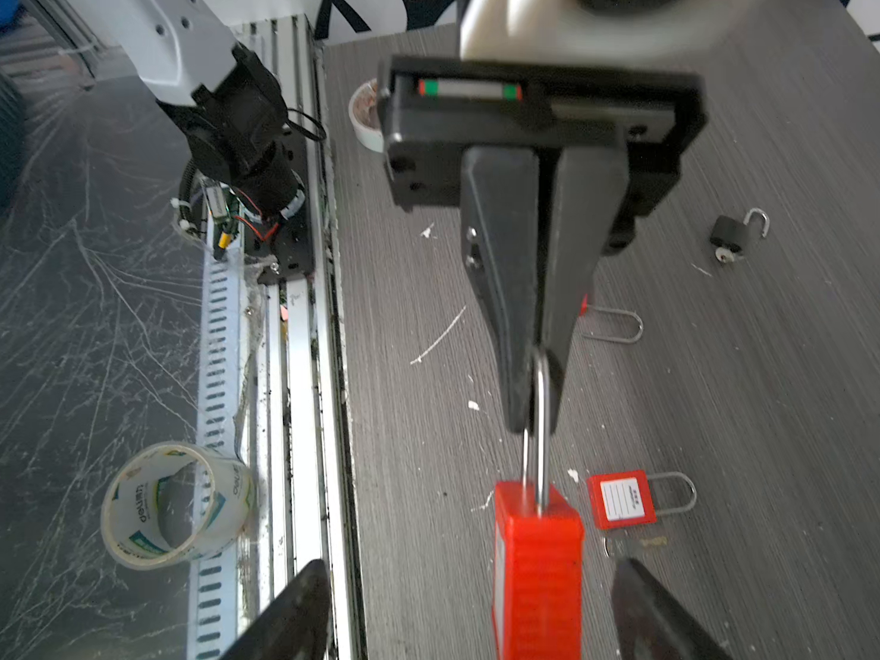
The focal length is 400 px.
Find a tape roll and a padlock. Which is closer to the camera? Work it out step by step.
Tape roll: at (137, 545), depth ≈ 30.9 cm
Padlock: at (537, 585), depth ≈ 10.0 cm
Compare the depths: 10.0 < 30.9
Closer: padlock
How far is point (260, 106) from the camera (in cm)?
34.4
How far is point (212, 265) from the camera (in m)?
0.433
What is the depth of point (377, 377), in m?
0.388
